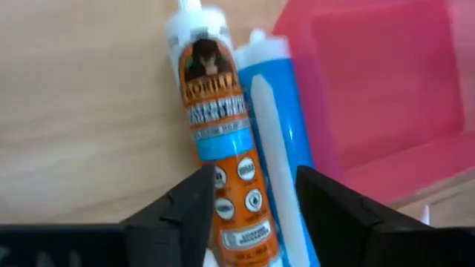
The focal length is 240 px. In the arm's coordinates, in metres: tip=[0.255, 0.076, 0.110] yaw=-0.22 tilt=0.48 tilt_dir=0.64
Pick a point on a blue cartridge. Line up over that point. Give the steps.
Blue cartridge: pixel (274, 148)
Spot straight below the gripper: (224, 163)
Gap right in the picture ≈ 0.044 m
Gap up in the picture ≈ 0.010 m
Picture right, in the arm's axes = (cos(yaw), sin(yaw)) = (cos(-0.22), sin(-0.22)) = (0.976, -0.218)
Picture up, in the arm's axes = (-sin(yaw), cos(yaw)) = (0.218, 0.976)
Move = gap right · picture right + gap up · picture up = 0.044 · (0.976, -0.218) + 0.010 · (0.218, 0.976) = (0.045, 0.000) m
Target = tip + move = (0.255, 0.076) + (0.045, 0.000) = (0.300, 0.076) m
Distance to move = √(0.045² + 0.000²) = 0.045 m
Already lined up (within 0.02 m)? 0.045 ≥ 0.02, so no
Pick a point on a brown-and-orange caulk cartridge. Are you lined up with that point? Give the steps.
Brown-and-orange caulk cartridge: pixel (215, 141)
Spot straight below the gripper: (224, 163)
Gap right in the picture ≈ -0.006 m
Gap up in the picture ≈ 0.016 m
Picture right, in the arm's axes = (cos(yaw), sin(yaw)) = (cos(-0.22), sin(-0.22)) = (0.976, -0.218)
Picture up, in the arm's axes = (-sin(yaw), cos(yaw)) = (0.218, 0.976)
Move = gap right · picture right + gap up · picture up = -0.006 · (0.976, -0.218) + 0.016 · (0.218, 0.976) = (-0.002, 0.017) m
Target = tip + move = (0.255, 0.076) + (-0.002, 0.017) = (0.253, 0.093) m
Distance to move = √((-0.002)² + 0.017²) = 0.017 m
Lined up (within 0.02 m)? 0.017 < 0.02, so yes
